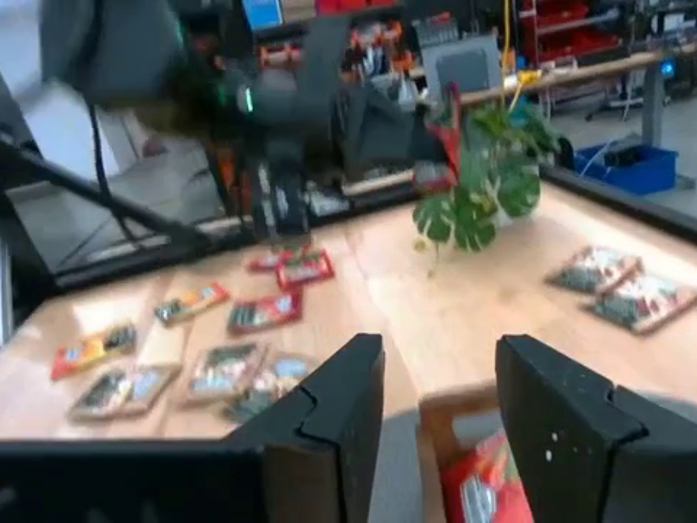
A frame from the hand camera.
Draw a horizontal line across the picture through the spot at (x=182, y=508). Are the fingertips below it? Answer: no
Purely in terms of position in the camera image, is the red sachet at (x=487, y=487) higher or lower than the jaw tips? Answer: lower
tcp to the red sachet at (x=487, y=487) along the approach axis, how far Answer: 2.6 inches
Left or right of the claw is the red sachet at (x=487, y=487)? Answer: right
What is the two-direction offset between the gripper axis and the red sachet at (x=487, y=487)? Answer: right: 1.2 inches; down: 4.4 inches
